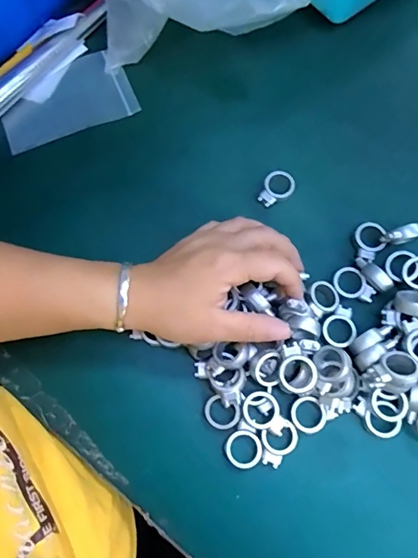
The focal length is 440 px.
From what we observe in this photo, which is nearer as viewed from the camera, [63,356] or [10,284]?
[10,284]

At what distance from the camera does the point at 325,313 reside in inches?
13.49

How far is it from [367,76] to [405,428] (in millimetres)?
316

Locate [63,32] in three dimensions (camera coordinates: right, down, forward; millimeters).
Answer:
(-140, -237, 414)

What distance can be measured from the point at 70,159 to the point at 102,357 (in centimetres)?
19.0

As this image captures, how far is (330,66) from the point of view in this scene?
0.413 meters

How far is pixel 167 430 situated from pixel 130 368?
55 millimetres

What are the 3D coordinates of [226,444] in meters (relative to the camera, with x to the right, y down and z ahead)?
(0.013, 0.121, 0.322)

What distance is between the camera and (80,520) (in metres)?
0.291

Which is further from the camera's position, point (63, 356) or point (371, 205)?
point (371, 205)

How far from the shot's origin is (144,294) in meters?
0.299

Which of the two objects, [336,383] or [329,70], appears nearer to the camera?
[336,383]

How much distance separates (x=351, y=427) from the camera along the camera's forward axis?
1.072ft

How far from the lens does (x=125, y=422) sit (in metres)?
0.333

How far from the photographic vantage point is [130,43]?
414 mm

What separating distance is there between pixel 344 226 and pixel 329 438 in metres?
0.176

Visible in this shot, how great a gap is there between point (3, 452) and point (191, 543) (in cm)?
15.9

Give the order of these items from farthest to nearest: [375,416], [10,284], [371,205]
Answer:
[371,205]
[375,416]
[10,284]

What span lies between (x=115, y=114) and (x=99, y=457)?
0.301 metres

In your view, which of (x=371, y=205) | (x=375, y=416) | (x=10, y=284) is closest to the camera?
(x=10, y=284)

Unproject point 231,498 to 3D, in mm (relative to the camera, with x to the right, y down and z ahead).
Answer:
(16, 158, 318)

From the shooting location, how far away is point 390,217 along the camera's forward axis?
1.255 feet

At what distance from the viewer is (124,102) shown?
408 millimetres
